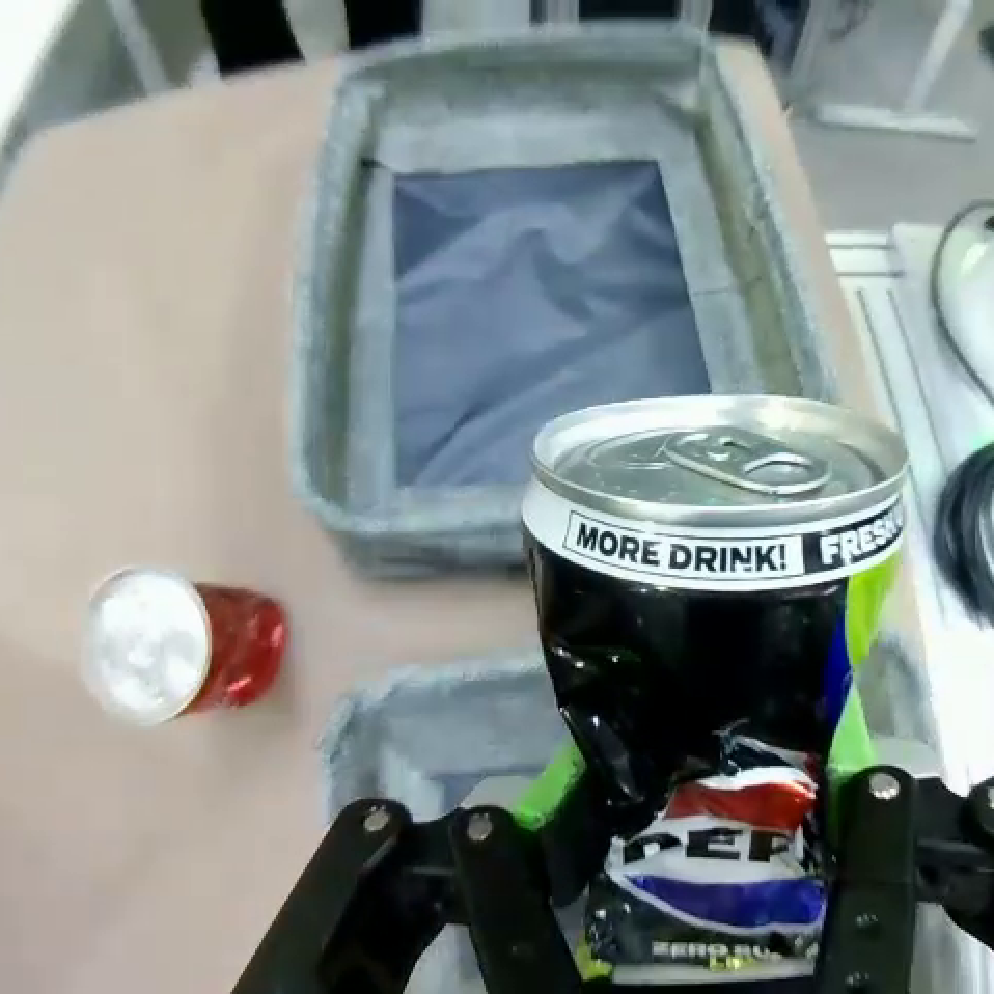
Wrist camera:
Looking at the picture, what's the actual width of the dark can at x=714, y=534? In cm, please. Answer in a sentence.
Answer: For the dark can at x=714, y=534, the width is 5.3 cm.
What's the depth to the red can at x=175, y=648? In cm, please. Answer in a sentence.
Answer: The red can at x=175, y=648 lies at roughly 21.5 cm from the camera.
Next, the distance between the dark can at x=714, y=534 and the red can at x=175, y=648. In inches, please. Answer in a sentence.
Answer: The actual distance between the dark can at x=714, y=534 and the red can at x=175, y=648 is close to 7.7 in.
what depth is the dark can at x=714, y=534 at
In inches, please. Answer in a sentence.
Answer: Relative to the camera, the dark can at x=714, y=534 sits at a depth of 3.7 in.
